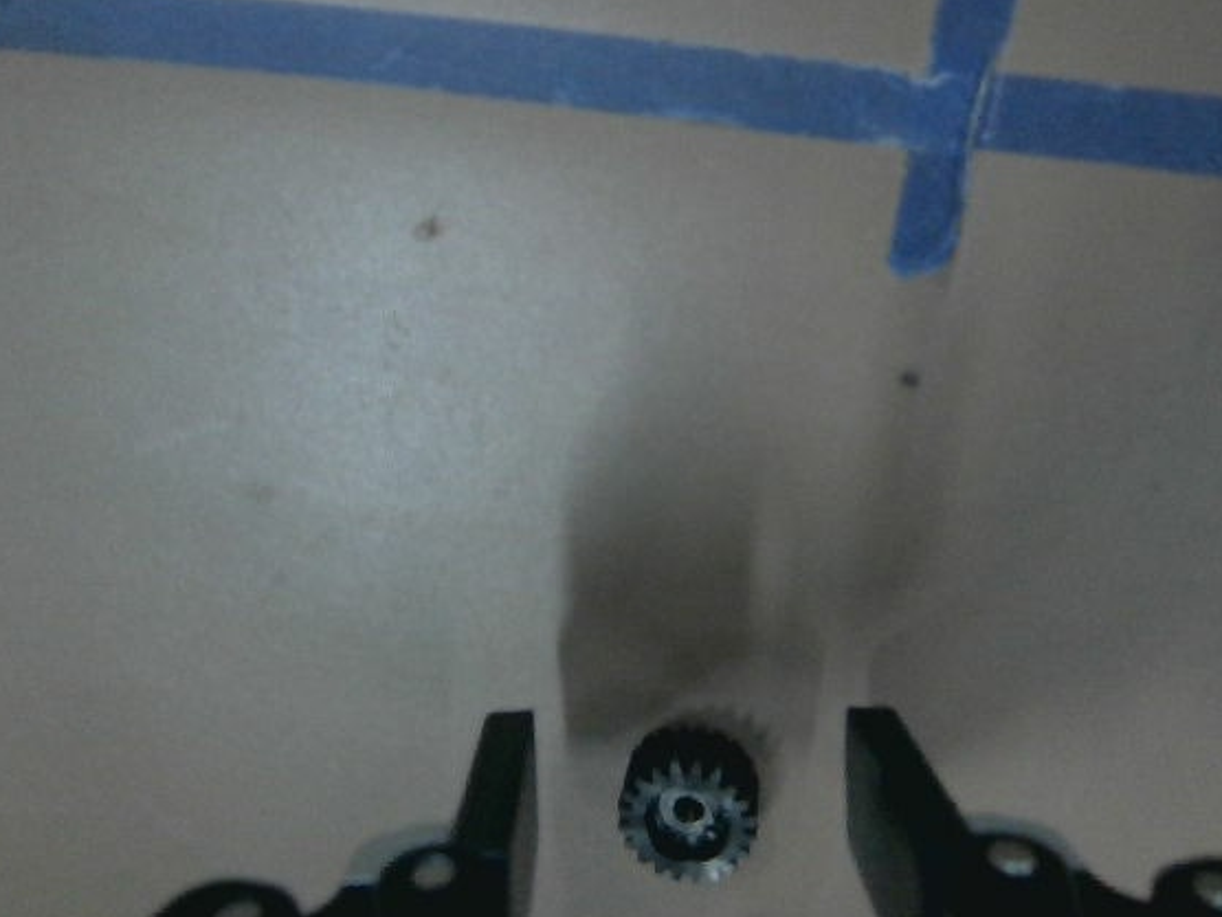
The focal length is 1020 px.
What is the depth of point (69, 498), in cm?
17.0
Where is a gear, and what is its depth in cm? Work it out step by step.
Pixel: (689, 803)
Endpoints: (689, 728), (689, 878)
Size in pixels = 878 − 728 = 150 px
True size ≈ 2.3 cm
Depth = focal length × true size ÷ size in pixels = 1020 × 2.3 ÷ 150 = 15.6 cm
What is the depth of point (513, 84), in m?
0.144
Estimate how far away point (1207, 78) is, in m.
0.132
